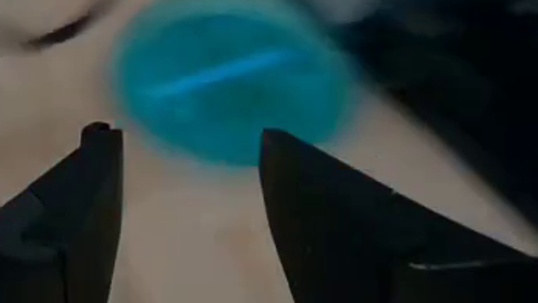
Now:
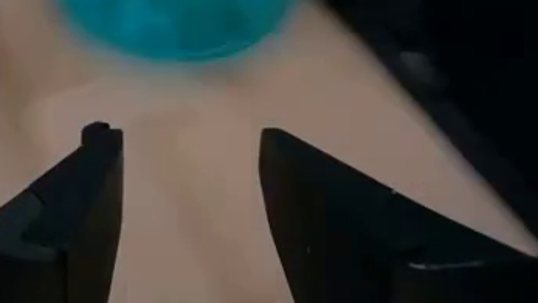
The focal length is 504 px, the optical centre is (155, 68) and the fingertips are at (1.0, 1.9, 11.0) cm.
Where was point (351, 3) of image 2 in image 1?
[416, 95]
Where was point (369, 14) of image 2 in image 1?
[436, 105]
